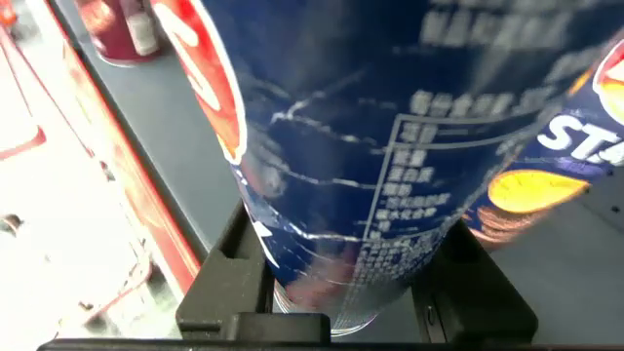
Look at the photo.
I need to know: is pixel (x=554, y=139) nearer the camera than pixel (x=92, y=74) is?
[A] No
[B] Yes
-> B
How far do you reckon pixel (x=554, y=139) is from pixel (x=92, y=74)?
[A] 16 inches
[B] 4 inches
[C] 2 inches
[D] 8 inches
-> A
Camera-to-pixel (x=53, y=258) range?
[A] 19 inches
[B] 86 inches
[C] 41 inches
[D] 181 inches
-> C
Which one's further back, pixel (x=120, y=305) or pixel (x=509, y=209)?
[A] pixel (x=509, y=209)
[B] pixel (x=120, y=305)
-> B
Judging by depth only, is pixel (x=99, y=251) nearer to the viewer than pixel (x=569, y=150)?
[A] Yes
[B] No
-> B
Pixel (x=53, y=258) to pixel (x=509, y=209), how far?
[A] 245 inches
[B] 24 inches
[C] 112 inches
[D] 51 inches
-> D
